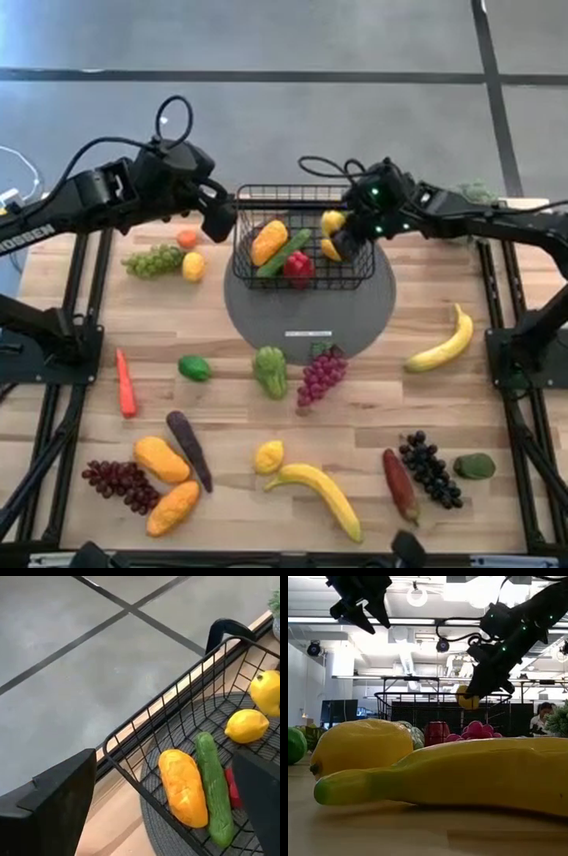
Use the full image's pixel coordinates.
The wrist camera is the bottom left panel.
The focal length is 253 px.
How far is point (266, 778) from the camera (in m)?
0.083
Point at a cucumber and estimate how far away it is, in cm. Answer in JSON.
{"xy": [214, 789], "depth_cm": 35.0}
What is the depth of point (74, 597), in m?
2.185
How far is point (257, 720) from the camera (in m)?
0.396
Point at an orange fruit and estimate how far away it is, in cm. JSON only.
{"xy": [182, 787], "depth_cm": 33.7}
